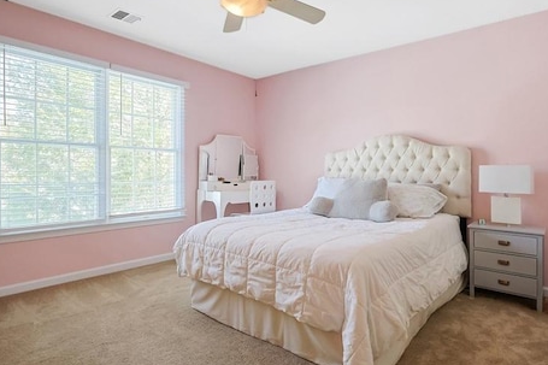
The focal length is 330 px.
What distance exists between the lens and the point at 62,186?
3.53 m

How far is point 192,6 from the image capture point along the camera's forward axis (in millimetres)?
3060

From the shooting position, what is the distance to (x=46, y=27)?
11.0ft

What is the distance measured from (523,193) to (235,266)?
2438 mm

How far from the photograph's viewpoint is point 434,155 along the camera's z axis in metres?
3.45

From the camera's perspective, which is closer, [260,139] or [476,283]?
[476,283]

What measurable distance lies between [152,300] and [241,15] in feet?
8.18

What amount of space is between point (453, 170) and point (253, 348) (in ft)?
8.52

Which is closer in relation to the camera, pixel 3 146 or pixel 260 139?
pixel 3 146

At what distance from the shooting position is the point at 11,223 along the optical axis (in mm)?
3240

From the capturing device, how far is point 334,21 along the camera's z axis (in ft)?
10.6

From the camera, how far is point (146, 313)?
2.78 metres

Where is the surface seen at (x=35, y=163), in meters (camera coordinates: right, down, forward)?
(-2.29, -0.19, 3.34)

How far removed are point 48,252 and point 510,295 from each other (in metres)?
4.43

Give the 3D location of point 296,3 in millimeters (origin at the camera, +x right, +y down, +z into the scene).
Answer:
(168, -1267, 2287)

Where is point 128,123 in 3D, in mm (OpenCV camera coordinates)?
(-1712, -706, 4015)

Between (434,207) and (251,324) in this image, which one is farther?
(434,207)

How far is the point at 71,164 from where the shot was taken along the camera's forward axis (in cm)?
358

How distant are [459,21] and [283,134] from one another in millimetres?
2719

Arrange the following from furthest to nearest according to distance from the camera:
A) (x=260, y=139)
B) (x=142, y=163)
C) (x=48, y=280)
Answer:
(x=260, y=139) > (x=142, y=163) > (x=48, y=280)

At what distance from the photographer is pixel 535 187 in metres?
2.94

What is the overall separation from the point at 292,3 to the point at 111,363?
260cm

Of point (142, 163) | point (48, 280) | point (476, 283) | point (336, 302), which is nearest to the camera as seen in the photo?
point (336, 302)
